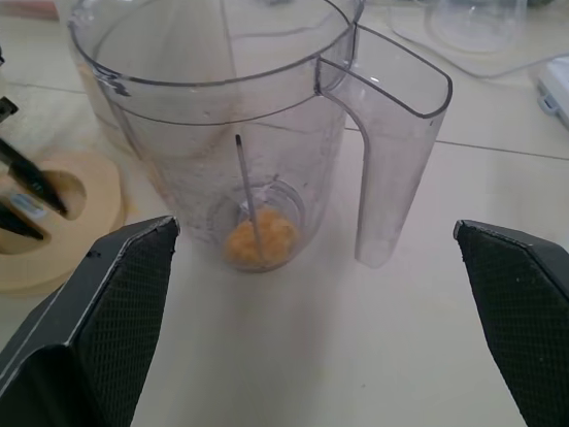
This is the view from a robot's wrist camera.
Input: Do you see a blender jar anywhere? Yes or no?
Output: yes
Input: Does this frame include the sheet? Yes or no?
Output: no
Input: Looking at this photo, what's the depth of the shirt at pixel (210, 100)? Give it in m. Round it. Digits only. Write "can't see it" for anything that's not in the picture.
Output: can't see it
